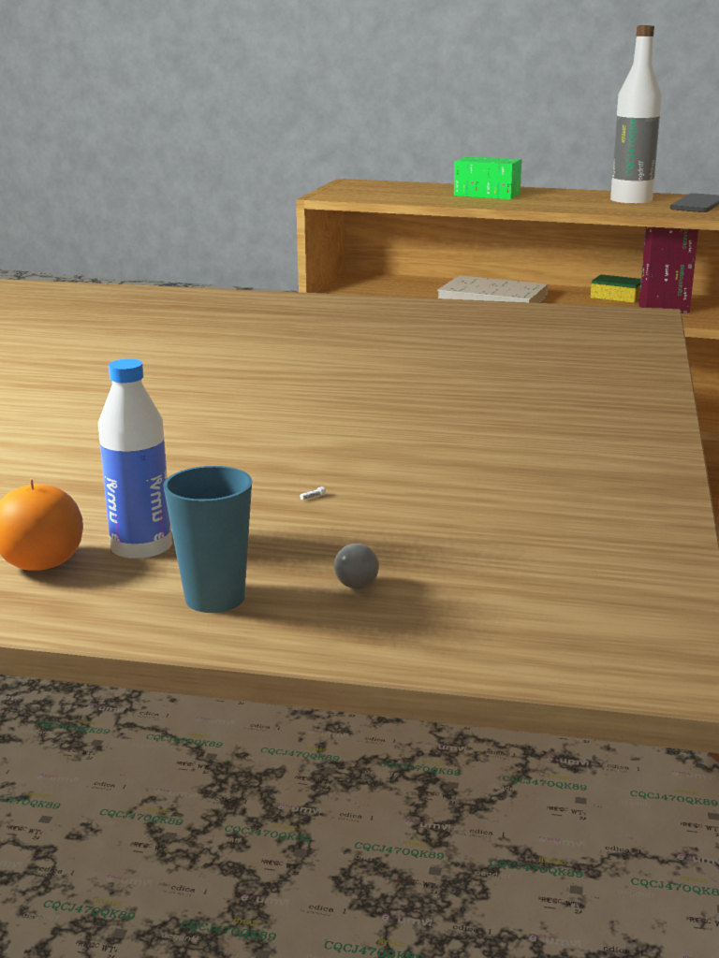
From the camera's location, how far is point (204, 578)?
3.306 ft

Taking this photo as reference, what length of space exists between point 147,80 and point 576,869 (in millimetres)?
3701

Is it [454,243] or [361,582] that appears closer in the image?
[361,582]

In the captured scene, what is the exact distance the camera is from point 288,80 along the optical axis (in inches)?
173.34

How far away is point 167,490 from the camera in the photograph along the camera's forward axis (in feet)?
3.248

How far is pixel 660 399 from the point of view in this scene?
4.975ft

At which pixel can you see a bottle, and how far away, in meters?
(134, 465), 1.083 meters

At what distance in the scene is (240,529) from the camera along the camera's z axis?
1.000m

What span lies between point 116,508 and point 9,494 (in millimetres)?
95

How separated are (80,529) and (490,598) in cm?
37.4

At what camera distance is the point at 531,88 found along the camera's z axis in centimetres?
416.1

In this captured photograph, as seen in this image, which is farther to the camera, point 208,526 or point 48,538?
point 48,538

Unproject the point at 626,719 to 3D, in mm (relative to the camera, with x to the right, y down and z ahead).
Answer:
(198, 178, 890)

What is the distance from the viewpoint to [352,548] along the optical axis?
1047mm

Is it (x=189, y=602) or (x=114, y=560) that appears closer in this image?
(x=189, y=602)

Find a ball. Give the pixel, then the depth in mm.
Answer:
(356,566), 1039 mm

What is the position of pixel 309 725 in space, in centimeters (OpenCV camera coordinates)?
(-8.4, 41.6, 202.6)

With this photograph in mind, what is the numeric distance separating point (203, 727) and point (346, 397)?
75.9 centimetres

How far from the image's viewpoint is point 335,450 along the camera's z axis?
53.69 inches
